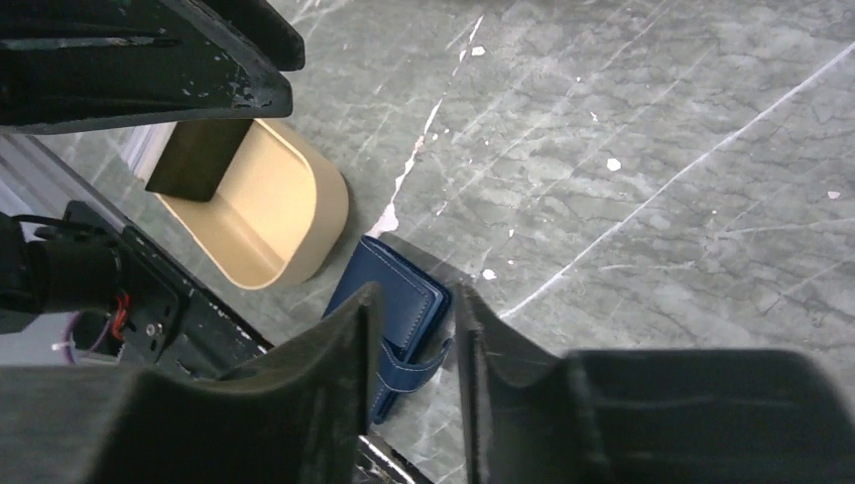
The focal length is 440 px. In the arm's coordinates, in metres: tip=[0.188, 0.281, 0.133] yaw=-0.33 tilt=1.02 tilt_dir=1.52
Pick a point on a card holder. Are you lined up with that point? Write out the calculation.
Card holder: pixel (416, 297)
Going straight down, the gripper lands at: (513, 287)
Gap right in the image ≈ -0.052 m
Gap up in the image ≈ -0.006 m
Image right, in the arm's axes = (cos(yaw), sin(yaw)) = (cos(-0.33), sin(-0.33)) = (0.946, -0.324)
Image up, in the arm's axes = (-sin(yaw), cos(yaw)) = (0.324, 0.946)
Move = gap right · image right + gap up · image up = -0.052 · (0.946, -0.324) + (-0.006) · (0.324, 0.946) = (-0.051, 0.011) m
New position = tip + move = (0.188, 0.281) + (-0.051, 0.011) = (0.137, 0.292) m
Length of the move = √((-0.051)² + 0.011²) = 0.052 m
Lined up (within 0.02 m)? 0.052 ≥ 0.02, so no
